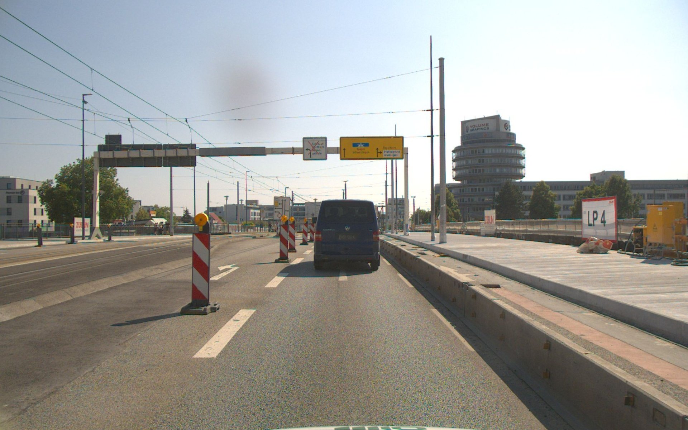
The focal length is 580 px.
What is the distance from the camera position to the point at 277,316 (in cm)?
869

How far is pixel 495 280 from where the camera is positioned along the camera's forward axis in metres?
14.6

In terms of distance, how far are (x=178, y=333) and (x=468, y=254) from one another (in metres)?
15.2

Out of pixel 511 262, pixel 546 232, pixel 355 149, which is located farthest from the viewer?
pixel 355 149

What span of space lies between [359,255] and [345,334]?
790 centimetres

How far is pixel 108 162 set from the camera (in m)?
53.9

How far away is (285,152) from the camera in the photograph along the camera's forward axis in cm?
5298

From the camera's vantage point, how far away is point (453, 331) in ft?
25.2

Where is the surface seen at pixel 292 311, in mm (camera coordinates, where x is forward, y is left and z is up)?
(9186, 914, -1509)

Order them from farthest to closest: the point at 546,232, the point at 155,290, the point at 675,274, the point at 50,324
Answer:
the point at 546,232 > the point at 675,274 > the point at 155,290 > the point at 50,324

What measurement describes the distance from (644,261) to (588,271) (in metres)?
2.95

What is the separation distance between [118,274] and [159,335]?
6.32 meters

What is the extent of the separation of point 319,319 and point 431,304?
2.41 metres

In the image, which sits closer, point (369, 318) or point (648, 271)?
point (369, 318)

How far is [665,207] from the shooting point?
16.4m

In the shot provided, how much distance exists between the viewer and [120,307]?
9.38m

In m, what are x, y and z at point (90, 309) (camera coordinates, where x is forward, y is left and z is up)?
(9.09, 4.06, -1.46)

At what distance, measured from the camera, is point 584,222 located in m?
25.7

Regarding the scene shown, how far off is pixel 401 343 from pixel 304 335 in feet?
4.39

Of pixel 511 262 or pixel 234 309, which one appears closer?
pixel 234 309

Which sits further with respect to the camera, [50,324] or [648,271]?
[648,271]

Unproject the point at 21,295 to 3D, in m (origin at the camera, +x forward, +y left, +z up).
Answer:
(9.54, 5.42, -1.32)

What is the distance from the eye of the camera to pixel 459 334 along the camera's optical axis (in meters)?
7.52
